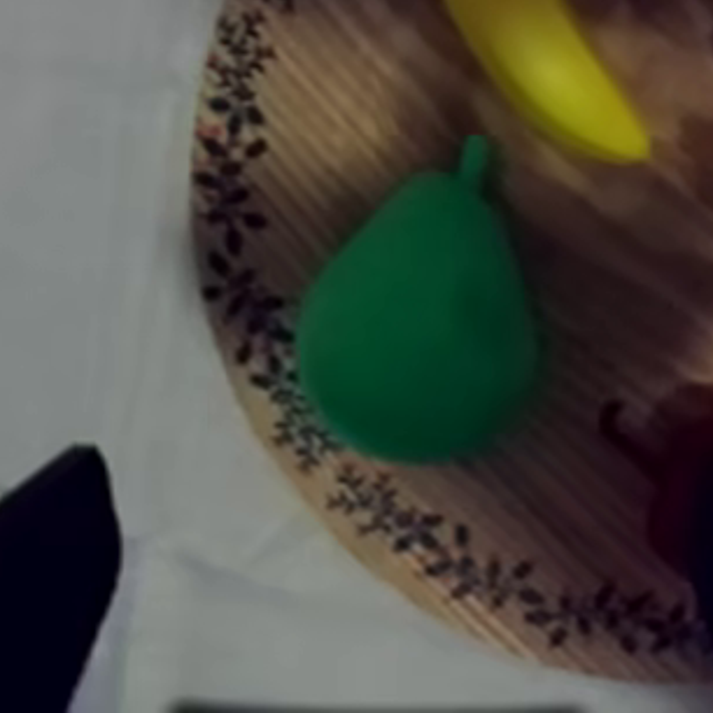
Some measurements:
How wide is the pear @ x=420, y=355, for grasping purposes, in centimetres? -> 6.1 centimetres
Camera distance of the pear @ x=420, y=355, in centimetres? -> It's roughly 22.4 centimetres from the lens.
